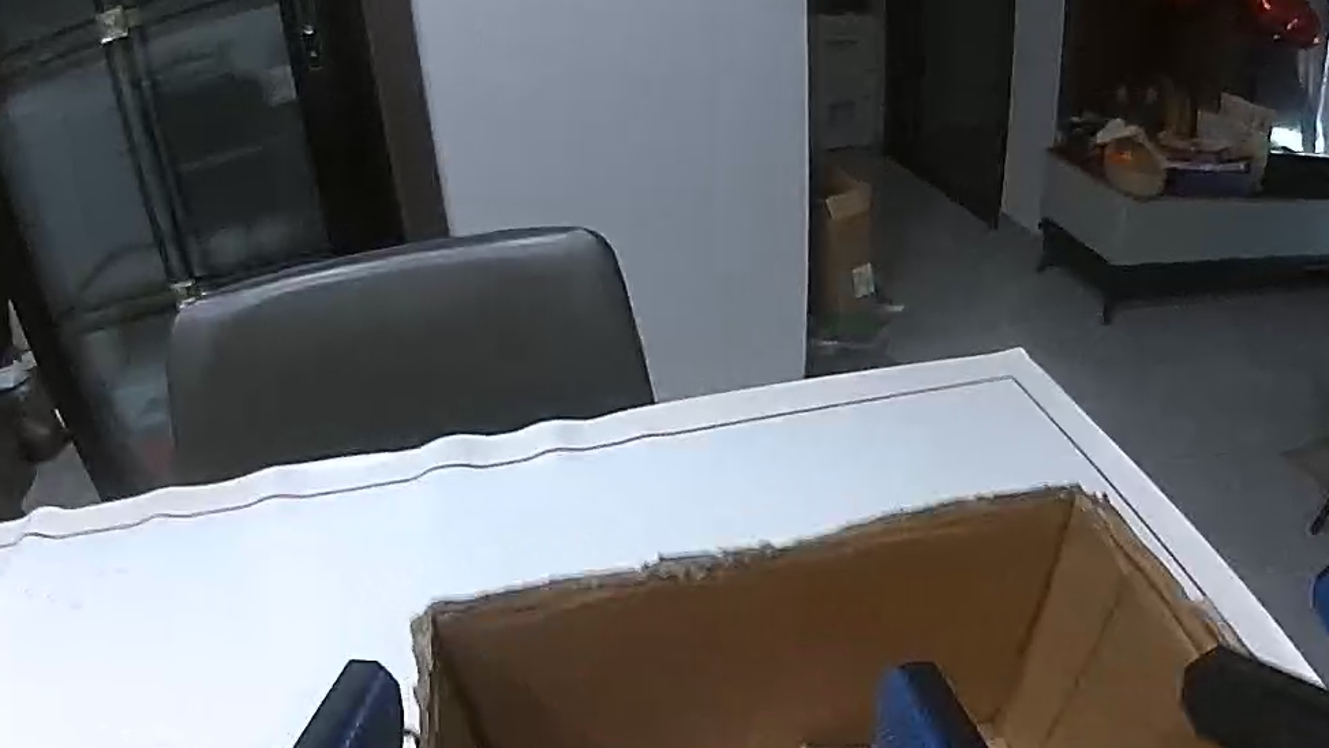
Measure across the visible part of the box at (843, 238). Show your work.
Real span ≈ 26.2 cm
Endpoints: (843, 169), (843, 313)
Span in the image = 313 - 169 = 144 px
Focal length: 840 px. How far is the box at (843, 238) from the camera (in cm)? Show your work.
Depth = focal length × real span / span in the image = 840 × 26.2 / 144 = 152.8 cm
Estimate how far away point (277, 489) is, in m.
0.56
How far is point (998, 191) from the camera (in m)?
2.56
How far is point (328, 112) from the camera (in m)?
1.19
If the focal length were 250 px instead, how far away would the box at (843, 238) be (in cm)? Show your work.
Depth = focal length × real span / span in the image = 250 × 26.2 / 144 = 45.5 cm
